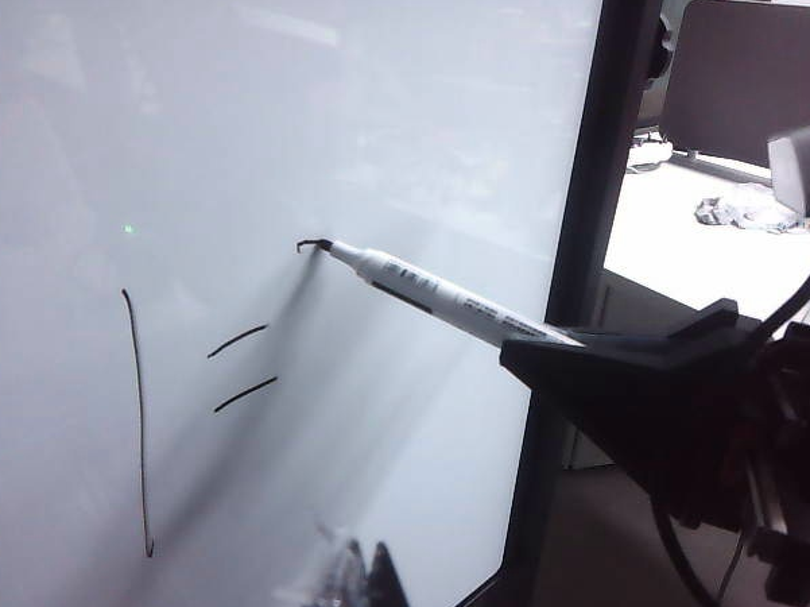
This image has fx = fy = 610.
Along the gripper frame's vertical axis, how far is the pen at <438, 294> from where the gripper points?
In gripper coordinates, the vertical correction needed to align with the pen at <438, 294> is 29 mm down.
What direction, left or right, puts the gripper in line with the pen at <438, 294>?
Horizontally, the pen at <438, 294> is offset from the gripper to the right.
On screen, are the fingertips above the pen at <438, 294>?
No.
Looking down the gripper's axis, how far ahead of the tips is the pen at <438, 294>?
The pen at <438, 294> lies ahead of the gripper tips, along the gripper axis, by 152 mm.
